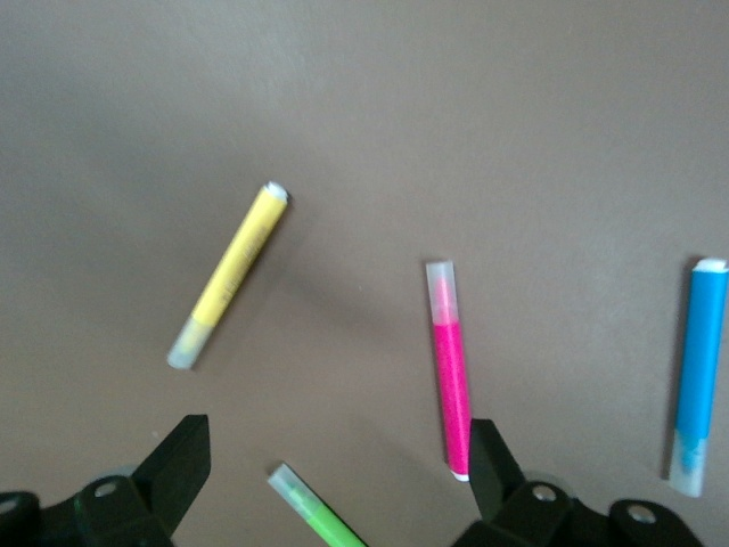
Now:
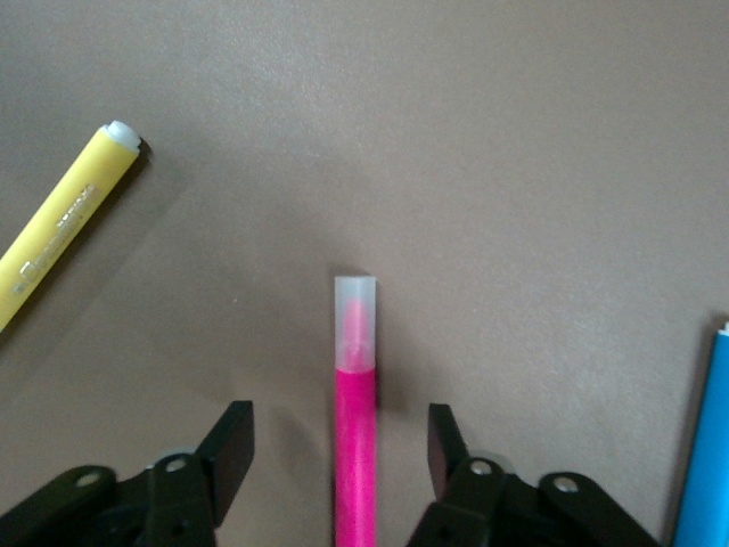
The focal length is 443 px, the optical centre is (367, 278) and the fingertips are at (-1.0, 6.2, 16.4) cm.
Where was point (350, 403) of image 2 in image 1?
[446, 344]
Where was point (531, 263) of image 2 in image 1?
[556, 238]
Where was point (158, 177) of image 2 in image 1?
[300, 216]
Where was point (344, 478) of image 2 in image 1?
[448, 392]
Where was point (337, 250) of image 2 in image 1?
[424, 246]
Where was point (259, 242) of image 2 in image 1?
[370, 249]
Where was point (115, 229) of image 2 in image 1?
[276, 254]
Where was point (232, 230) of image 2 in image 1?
[352, 244]
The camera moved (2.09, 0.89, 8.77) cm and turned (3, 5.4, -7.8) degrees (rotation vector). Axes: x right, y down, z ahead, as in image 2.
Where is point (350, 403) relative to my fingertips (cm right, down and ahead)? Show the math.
In image 1: (446, 344)
Lens distortion: small
Corrected for the turn = (446, 344) rotated by (-3, -5.4, 7.8) degrees = (393, 374)
Parallax in x = 393 - 350 = 43 px
Pixels from centre = 393 - 367 = 26 px
Depth = (focal length * move right - pixels from centre * move ahead) / parallax = (443 * 2.09 - 26 * 8.77) / 43 = (925.87 - 228.02) / 43 = 697.85 / 43 = 16.2 cm
Right of the camera = (x - centre x) * depth / focal length = (350 - 367) * 16.2 / 443 = -0.6 cm
Down from the camera = (y - centre y) * depth / focal length = (403 - 278) * 16.2 / 443 = 4.6 cm
Offset = (right, down, depth) - fingertips = (-0.6, 4.6, 16.2) - (-1.0, 6.2, 16.4) = (0.4, -1.6, -0.2) cm
Is that point where the fingertips would close? maybe
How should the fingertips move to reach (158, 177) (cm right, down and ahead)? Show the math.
In image 1: (300, 216)
Lens distortion: small
Corrected for the turn = (300, 216) rotated by (-3, -5.4, 7.8) degrees = (265, 227)
Parallax in x = 265 - 158 = 107 px
Pixels from centre = 265 - 367 = -102 px
Depth = (focal length * move right - pixels from centre * move ahead) / parallax = (443 * 2.09 - (-102) * 8.77) / 107 = (925.87 - (-894.54)) / 107 = 1820.41 / 107 = 17.0 cm
Right of the camera = (x - centre x) * depth / focal length = (158 - 367) * 17.0 / 443 = -8.0 cm
Down from the camera = (y - centre y) * depth / focal length = (177 - 278) * 17.0 / 443 = -3.9 cm
Offset = (right, down, depth) - fingertips = (-8.0, -3.9, 17.0) - (-1.0, 6.2, 16.4) = (-7.0, -10.1, 0.6) cm
Is that point where the fingertips would close? no
